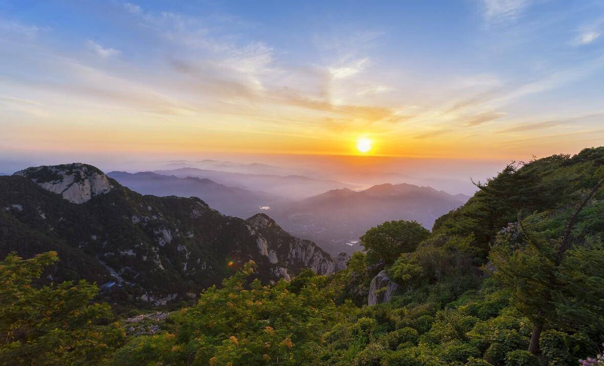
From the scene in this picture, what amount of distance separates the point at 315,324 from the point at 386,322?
6.00m

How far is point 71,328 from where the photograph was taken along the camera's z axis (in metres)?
12.4

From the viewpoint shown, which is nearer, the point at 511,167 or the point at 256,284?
the point at 256,284

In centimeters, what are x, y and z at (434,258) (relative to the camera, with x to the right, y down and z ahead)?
(1078, 615, 1893)

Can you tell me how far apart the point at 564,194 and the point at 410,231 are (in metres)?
15.3

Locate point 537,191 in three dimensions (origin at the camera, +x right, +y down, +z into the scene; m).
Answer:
(18.65, 0.71, 18.52)

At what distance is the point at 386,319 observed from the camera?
14.3m

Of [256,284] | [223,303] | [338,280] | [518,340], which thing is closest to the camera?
[518,340]

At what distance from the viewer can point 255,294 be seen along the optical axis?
1393 centimetres

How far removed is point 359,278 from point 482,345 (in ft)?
74.6

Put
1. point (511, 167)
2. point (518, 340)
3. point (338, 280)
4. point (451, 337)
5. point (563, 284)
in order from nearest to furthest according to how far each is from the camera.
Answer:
point (563, 284) < point (518, 340) < point (451, 337) < point (511, 167) < point (338, 280)

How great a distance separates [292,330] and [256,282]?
5.13m

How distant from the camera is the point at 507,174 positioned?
19.5m

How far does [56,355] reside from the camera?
1124cm

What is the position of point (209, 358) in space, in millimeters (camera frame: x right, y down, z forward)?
(-3405, 6530, 8679)

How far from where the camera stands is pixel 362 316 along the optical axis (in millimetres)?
16284

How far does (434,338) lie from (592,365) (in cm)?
651

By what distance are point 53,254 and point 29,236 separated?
102312mm

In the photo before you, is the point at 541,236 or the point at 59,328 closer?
the point at 541,236

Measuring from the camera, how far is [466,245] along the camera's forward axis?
18.3 metres

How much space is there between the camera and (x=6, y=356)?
983 cm

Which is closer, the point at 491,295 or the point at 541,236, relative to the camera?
the point at 541,236

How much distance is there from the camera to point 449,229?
2390 cm
